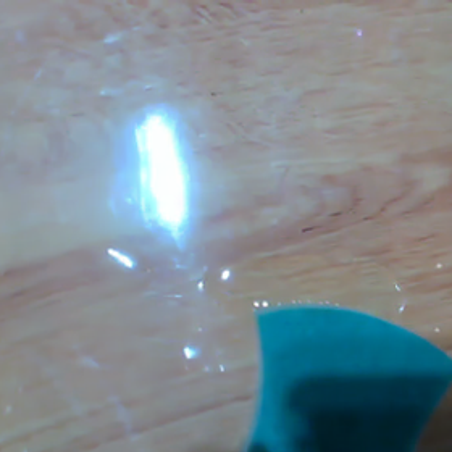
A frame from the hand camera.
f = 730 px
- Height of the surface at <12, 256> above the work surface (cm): 0
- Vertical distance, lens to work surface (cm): 29
